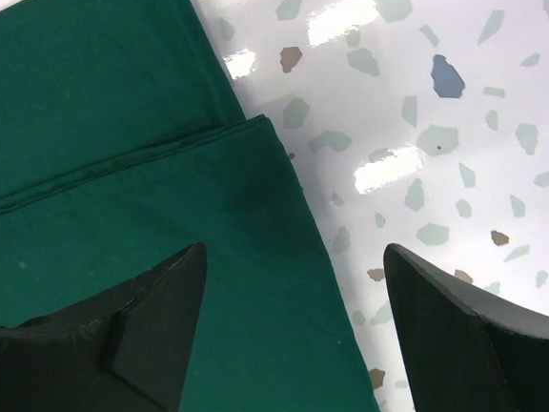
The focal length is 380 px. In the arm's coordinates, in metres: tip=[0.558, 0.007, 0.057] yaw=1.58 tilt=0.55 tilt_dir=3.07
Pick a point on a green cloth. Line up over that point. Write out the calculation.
Green cloth: at (126, 157)
Going straight down, the gripper lands at: (291, 218)
Offset right in the image: about -0.075 m
Offset up in the image: about 0.032 m
Image right, in the arm's axes = (cos(yaw), sin(yaw)) = (cos(1.58), sin(1.58)) = (-0.009, 1.000)
Image up, in the arm's axes = (-sin(yaw), cos(yaw)) = (-1.000, -0.009)
Move = offset right * image right + offset up * image up = -0.075 * (-0.009, 1.000) + 0.032 * (-1.000, -0.009) = (-0.031, -0.075) m
New position = tip + move = (0.558, 0.007) + (-0.031, -0.075) = (0.527, -0.068) m
Distance to move = sqrt((-0.031)^2 + (-0.075)^2) = 0.081 m
Already lined up (within 0.02 m)? 0.081 >= 0.02, so no
